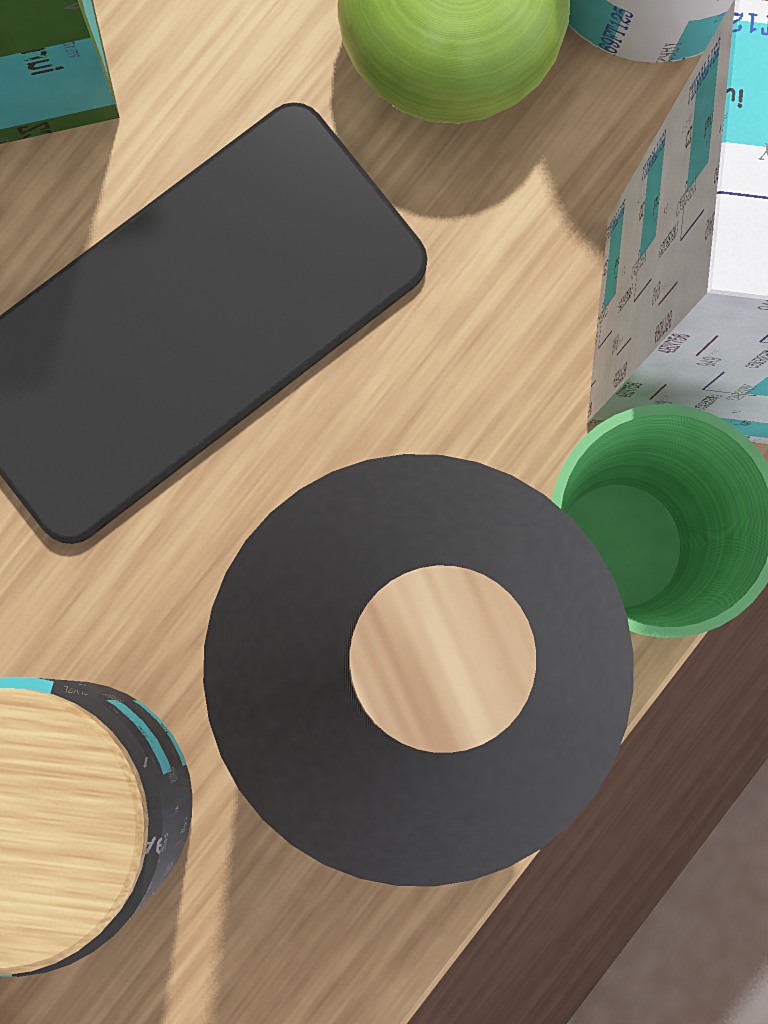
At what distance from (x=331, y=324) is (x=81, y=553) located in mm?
113

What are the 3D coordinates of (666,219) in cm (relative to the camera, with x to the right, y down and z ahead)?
(7.6, -7.9, 48.8)

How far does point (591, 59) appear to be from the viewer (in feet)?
2.043

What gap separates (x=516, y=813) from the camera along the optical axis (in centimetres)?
34.5

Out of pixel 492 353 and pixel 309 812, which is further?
pixel 492 353

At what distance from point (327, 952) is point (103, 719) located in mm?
150

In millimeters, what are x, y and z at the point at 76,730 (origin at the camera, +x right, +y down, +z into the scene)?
(-79, 56, 464)

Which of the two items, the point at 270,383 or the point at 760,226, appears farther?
the point at 270,383

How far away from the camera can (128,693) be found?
1.954ft

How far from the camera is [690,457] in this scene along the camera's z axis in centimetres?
55.2

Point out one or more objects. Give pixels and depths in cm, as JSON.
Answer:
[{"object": "bottle", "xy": [418, 670], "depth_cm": 28.9}, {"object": "phone", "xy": [193, 318], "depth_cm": 60.1}]

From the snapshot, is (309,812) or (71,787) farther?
(71,787)

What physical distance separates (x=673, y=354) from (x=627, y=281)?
0.071 m

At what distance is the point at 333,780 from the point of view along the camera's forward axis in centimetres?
33.4

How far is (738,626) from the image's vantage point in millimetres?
1464

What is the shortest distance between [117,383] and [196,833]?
0.151 meters

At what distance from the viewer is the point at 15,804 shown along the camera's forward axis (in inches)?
18.19

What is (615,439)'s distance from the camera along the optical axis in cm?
53.6
